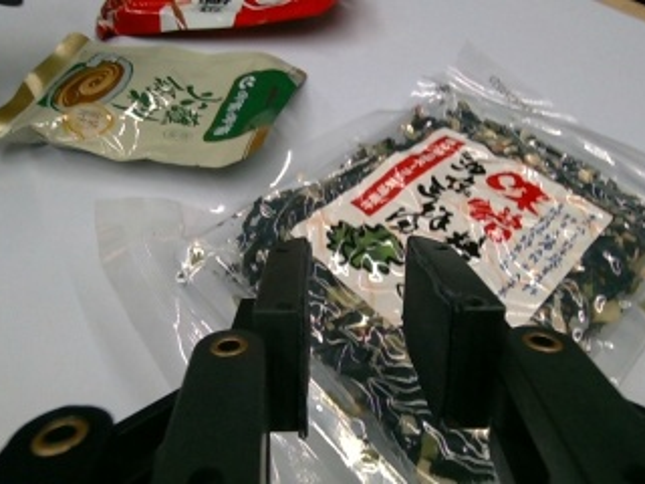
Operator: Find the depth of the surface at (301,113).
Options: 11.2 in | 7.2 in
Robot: 11.2 in
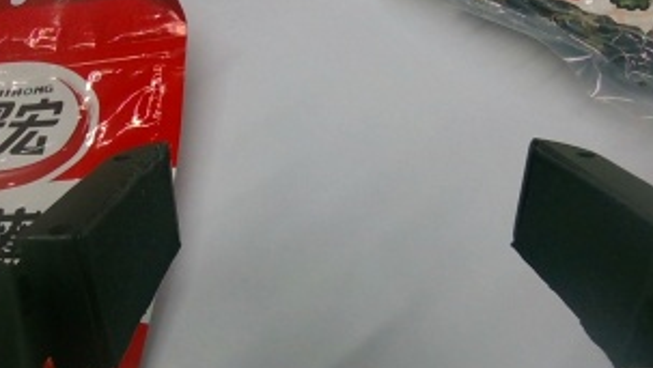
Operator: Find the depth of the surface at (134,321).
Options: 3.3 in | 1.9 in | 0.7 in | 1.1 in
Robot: 3.3 in
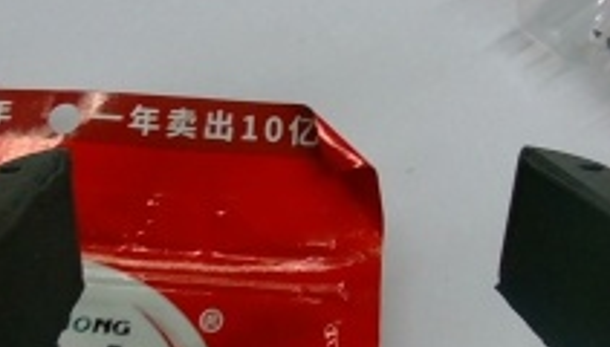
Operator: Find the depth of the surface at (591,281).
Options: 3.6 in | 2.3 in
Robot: 3.6 in
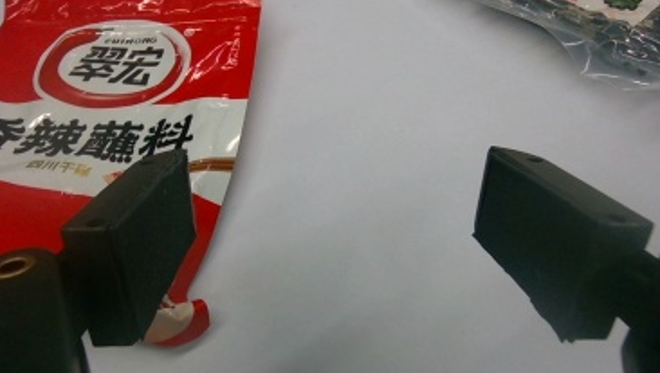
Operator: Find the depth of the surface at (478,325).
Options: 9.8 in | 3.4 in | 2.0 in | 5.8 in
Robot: 5.8 in
